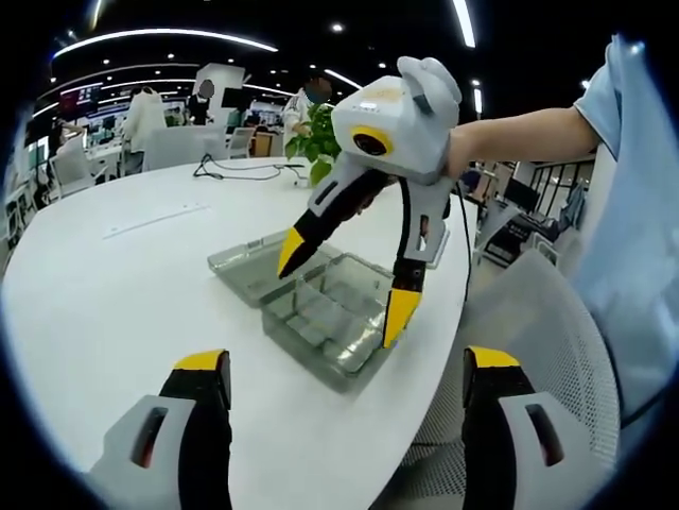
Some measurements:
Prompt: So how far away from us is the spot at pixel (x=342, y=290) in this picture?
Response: Approximately 318 mm.

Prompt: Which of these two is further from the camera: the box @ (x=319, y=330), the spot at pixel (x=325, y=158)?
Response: The spot at pixel (x=325, y=158).

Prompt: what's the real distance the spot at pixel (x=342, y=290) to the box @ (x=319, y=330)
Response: Approximately 84 mm.

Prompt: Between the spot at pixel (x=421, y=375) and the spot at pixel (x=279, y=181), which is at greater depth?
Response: The spot at pixel (x=279, y=181).

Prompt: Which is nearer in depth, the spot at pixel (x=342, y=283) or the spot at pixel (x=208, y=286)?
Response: The spot at pixel (x=208, y=286).

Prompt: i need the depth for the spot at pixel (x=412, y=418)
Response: Approximately 168 mm.

